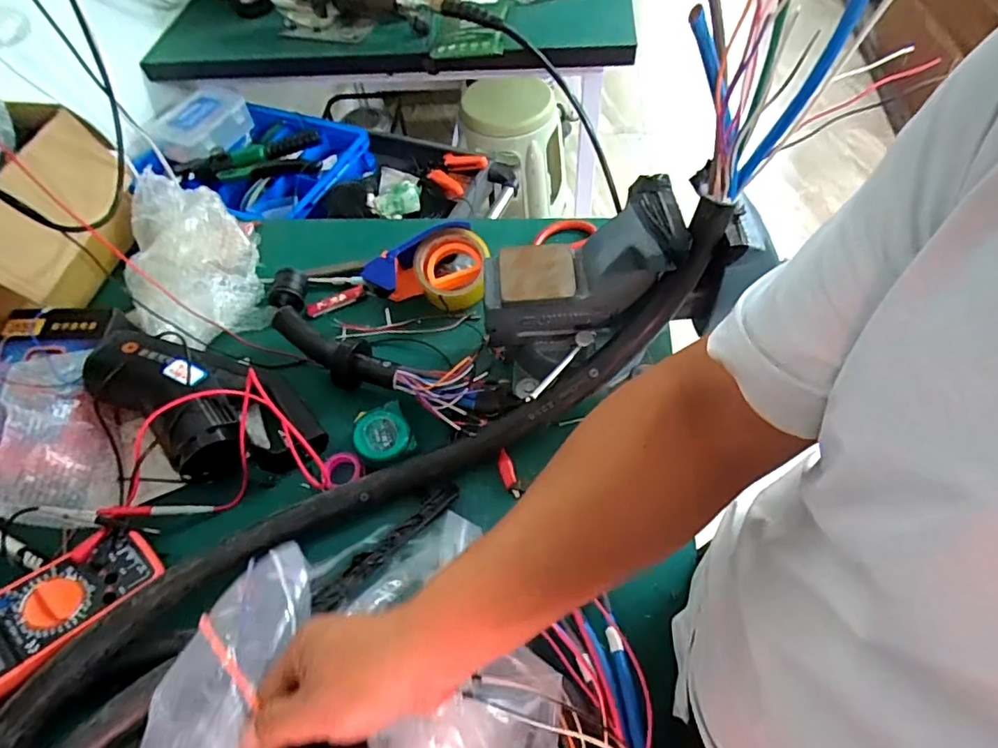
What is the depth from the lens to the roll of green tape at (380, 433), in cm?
58.4
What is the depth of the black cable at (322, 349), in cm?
66.4
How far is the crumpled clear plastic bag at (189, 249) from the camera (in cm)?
72.7
